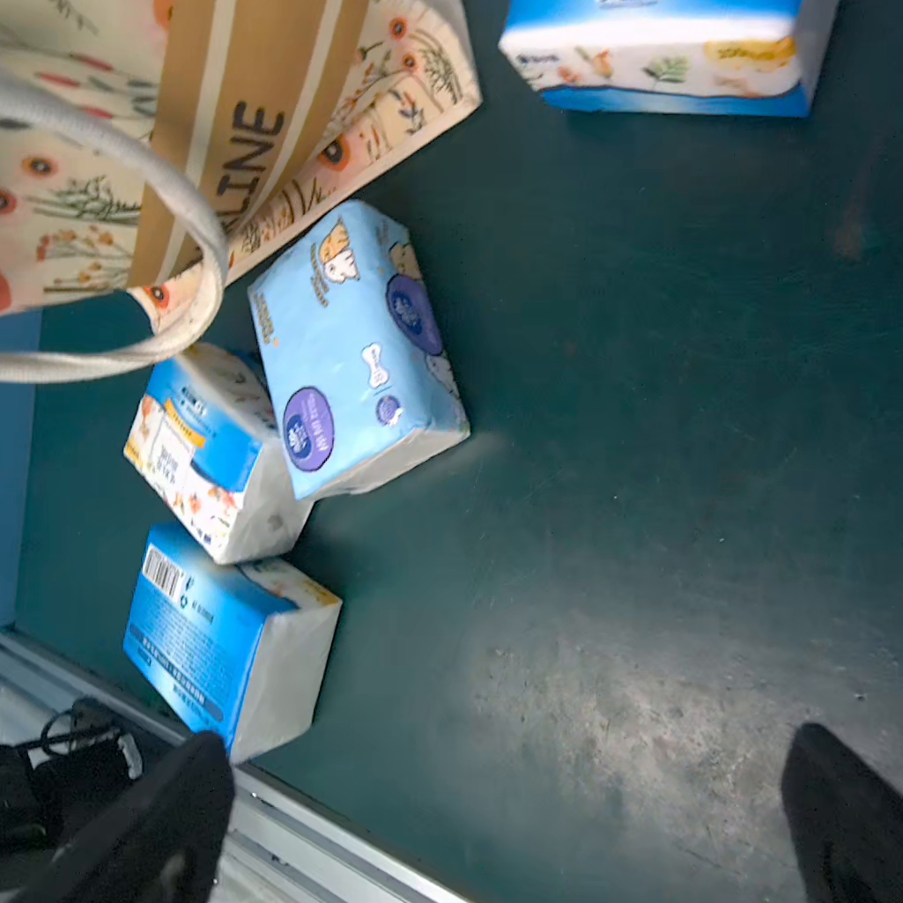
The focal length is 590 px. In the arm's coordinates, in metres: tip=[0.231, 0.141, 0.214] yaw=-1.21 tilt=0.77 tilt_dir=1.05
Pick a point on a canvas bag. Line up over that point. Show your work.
Canvas bag: pixel (14, 191)
Where the gripper would land: (735, 601)
Offset right in the picture ≈ -0.274 m
Offset up in the picture ≈ 0.171 m
Picture right, in the arm's axes = (cos(yaw), sin(yaw)) = (cos(-1.21), sin(-1.21)) = (0.353, -0.936)
Picture up, in the arm's axes = (-sin(yaw), cos(yaw)) = (0.936, 0.353)
Move = offset right × picture right + offset up × picture up = -0.274 × (0.353, -0.936) + 0.171 × (0.936, 0.353) = (0.063, 0.317) m
New position = tip + move = (0.231, 0.141) + (0.063, 0.317) = (0.294, 0.458) m
Length of the move = √(0.063² + 0.317²) = 0.323 m
Lined up already (within 0.02 m)? 0.323 ≥ 0.02, so no
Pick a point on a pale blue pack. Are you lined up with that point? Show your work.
Pale blue pack: pixel (344, 316)
Where the gripper would land: (735, 601)
Offset right in the picture ≈ -0.191 m
Offset up in the picture ≈ 0.137 m
Picture right, in the arm's axes = (cos(yaw), sin(yaw)) = (cos(-1.21), sin(-1.21)) = (0.353, -0.936)
Picture up, in the arm's axes = (-sin(yaw), cos(yaw)) = (0.936, 0.353)
Move = offset right × picture right + offset up × picture up = -0.191 × (0.353, -0.936) + 0.137 × (0.936, 0.353) = (0.061, 0.227) m
New position = tip + move = (0.231, 0.141) + (0.061, 0.227) = (0.292, 0.368) m
Length of the move = √(0.061² + 0.227²) = 0.235 m
Lined up (within 0.02 m)? 0.235 ≥ 0.02, so no
